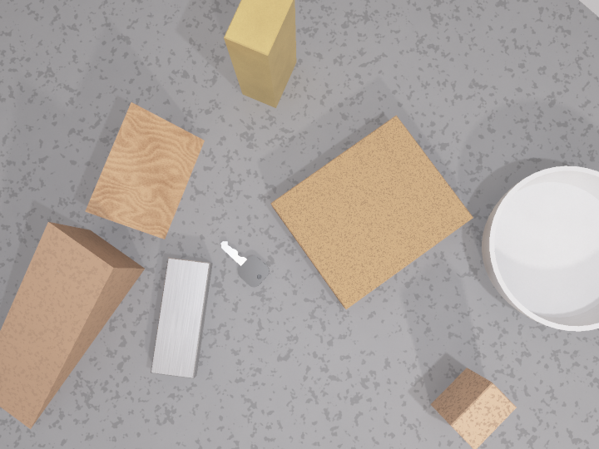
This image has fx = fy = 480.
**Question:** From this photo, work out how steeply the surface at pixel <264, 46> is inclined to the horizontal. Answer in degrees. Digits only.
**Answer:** 0

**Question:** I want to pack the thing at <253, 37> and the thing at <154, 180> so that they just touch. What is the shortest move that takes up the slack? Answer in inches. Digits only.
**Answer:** 2

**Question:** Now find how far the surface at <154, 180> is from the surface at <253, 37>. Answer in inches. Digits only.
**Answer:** 6

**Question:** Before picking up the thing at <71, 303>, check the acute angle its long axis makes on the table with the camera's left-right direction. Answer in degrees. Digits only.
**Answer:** 56

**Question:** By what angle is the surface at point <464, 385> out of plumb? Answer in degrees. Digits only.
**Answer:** 0

